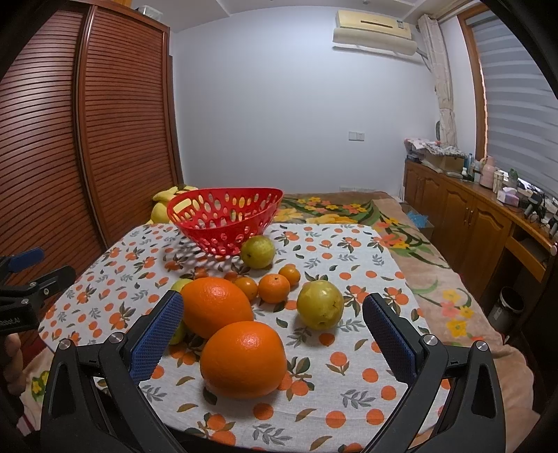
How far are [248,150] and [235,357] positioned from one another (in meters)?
2.249

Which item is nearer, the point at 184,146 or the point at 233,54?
the point at 233,54

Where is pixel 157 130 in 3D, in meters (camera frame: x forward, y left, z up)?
(1.098, 0.729, 0.630)

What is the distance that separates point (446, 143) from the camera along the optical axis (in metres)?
1.406

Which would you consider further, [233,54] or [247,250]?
[233,54]

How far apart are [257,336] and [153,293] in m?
0.245

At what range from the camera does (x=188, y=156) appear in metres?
2.267

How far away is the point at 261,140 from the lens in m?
2.104

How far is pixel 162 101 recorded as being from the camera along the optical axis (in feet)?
3.556

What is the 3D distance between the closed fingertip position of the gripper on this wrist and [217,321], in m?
0.120

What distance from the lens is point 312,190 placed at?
2.301m

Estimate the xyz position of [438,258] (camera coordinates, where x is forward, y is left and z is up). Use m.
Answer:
(0.787, -0.777, -0.127)

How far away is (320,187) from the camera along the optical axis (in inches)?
89.66

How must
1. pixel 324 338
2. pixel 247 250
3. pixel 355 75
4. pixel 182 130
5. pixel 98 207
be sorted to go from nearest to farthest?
pixel 324 338, pixel 247 250, pixel 98 207, pixel 355 75, pixel 182 130

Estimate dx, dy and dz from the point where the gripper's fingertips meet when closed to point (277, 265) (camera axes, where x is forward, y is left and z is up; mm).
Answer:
(266, -6, -27)

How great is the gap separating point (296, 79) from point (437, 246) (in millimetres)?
2034

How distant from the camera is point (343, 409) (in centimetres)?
15.6

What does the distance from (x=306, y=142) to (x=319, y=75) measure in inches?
29.63

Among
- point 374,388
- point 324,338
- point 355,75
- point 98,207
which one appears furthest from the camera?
point 355,75

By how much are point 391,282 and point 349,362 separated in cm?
17.7

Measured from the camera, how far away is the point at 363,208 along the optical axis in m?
1.324

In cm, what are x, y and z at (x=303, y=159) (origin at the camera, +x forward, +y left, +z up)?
(214.9, -31.9, 75.3)

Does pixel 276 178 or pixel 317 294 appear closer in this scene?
pixel 317 294

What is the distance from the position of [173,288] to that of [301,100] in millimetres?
2141

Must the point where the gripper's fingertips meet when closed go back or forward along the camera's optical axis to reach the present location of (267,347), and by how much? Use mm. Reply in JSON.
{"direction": "forward", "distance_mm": 37}

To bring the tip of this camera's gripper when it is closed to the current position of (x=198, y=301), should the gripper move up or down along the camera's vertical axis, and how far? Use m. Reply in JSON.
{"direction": "down", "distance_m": 0.041}

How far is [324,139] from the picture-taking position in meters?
2.023
